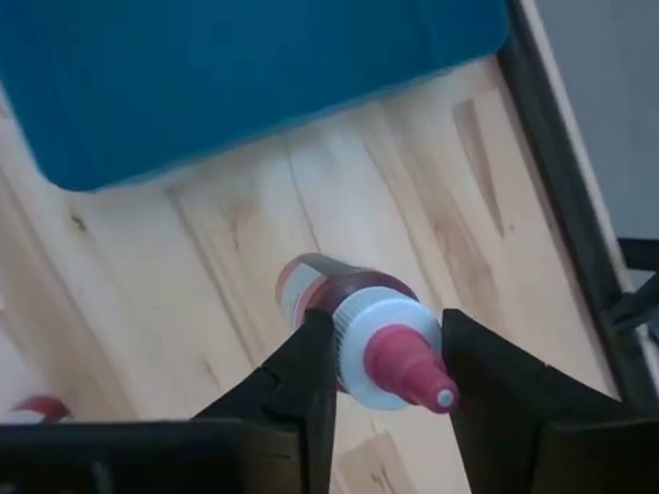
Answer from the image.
Straight-line distance, the surface at [363, 454] to the surface at [117, 93]?

28.9 cm.

I want to know how far the surface at [363, 454] is from the camera.

31.6 cm.

Which sits closer to the camera, the surface at [445, 231] or the surface at [117, 93], in this frame?

The surface at [117, 93].

Of the surface at [533, 104] and the surface at [618, 21], which sits deeper in the scene?

The surface at [618, 21].

How far away does the surface at [227, 290] sit from the point where this was shot?

29.1 cm.

Compute the depth of the surface at [508, 51] in camera coordinates.

30.8 cm.

Work out how far the surface at [445, 231] is from the surface at [508, 51].

13.4 cm.

What is the direct line distance between the surface at [533, 104] and the surface at [227, 290]?

25.0 cm.

